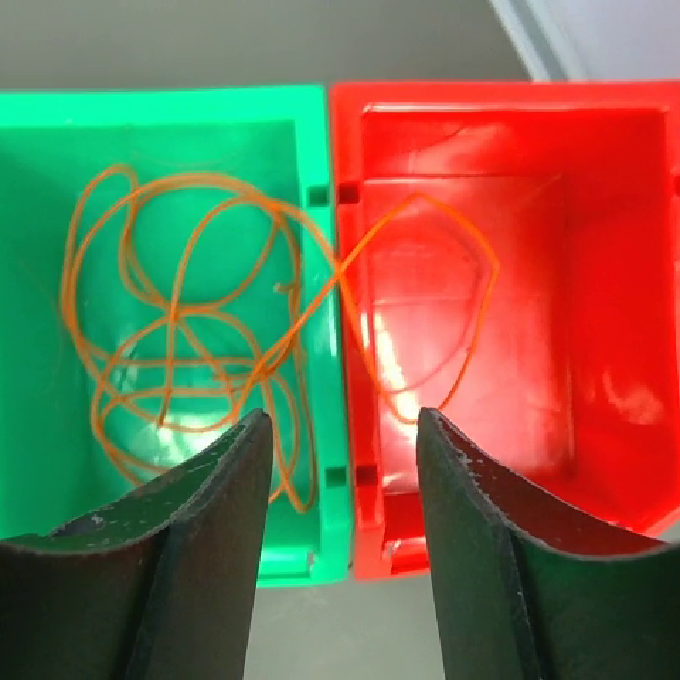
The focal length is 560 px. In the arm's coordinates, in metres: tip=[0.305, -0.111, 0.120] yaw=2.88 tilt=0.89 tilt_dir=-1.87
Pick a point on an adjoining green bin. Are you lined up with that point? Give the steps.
Adjoining green bin: at (13, 156)
Spot straight below the gripper: (342, 410)
Gap right in the image ≈ -0.109 m
Gap up in the image ≈ 0.084 m
Image right, in the arm's axes = (cos(yaw), sin(yaw)) = (cos(2.88), sin(2.88)) = (-0.966, 0.259)
Image up, in the arm's axes = (-sin(yaw), cos(yaw)) = (-0.259, -0.966)
Move = gap right · image right + gap up · image up = -0.109 · (-0.966, 0.259) + 0.084 · (-0.259, -0.966) = (0.084, -0.109) m
Goal = tip + move = (0.305, -0.111) + (0.084, -0.109) = (0.389, -0.220) m
Distance to move = √(0.084² + (-0.109)²) = 0.138 m
Lined up (within 0.02 m)? 0.138 ≥ 0.02, so no
